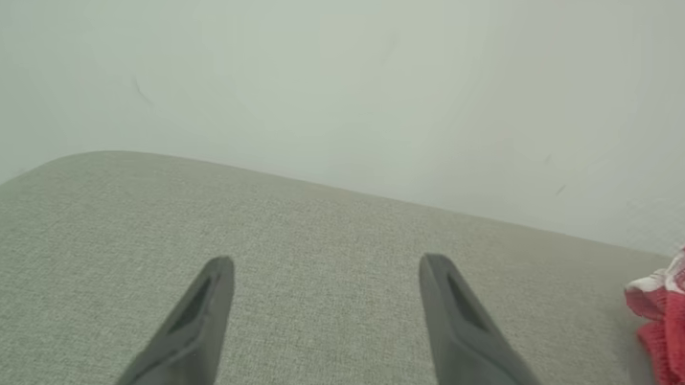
**Question:** does the spot at (398, 133) sit further than 100cm away from the lens
Yes or no?
**Answer:** No.

**Question:** What is the Euclidean distance between the spot at (398, 133) and the spot at (372, 22)? Use cm.
**Answer:** 13.9cm.

**Question:** which of the spot at (373, 110) and the spot at (343, 347) does the camera see from farther away
**Answer:** The spot at (373, 110).

**Question:** Does the spot at (372, 22) fall at a range of less than 100cm from the camera? Yes or no?
**Answer:** Yes.

**Question:** How far is it from the spot at (510, 381) over to the spot at (138, 308)? Use cm.
**Answer:** 24.2cm.

**Question:** For this image, determine the depth of the spot at (510, 381). Use cm.
**Answer:** 7.3cm.

**Question:** Depth of the spot at (678, 304) from the viewer? Use cm.
**Answer:** 27.8cm.

**Question:** Tell me the distance from the viewpoint to the spot at (138, 308). Use cm.
**Answer:** 26.1cm.

